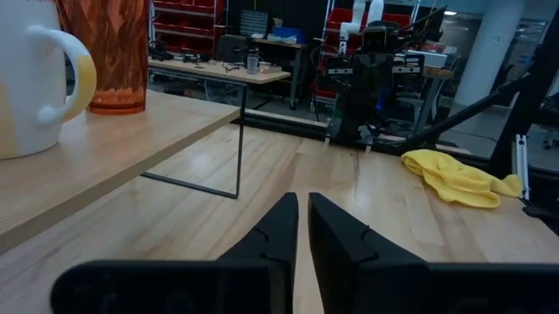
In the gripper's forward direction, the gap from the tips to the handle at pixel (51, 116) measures nine centimetres.
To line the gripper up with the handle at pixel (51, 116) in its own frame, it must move two centimetres up.
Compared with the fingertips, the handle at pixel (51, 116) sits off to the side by seventeen centimetres left.
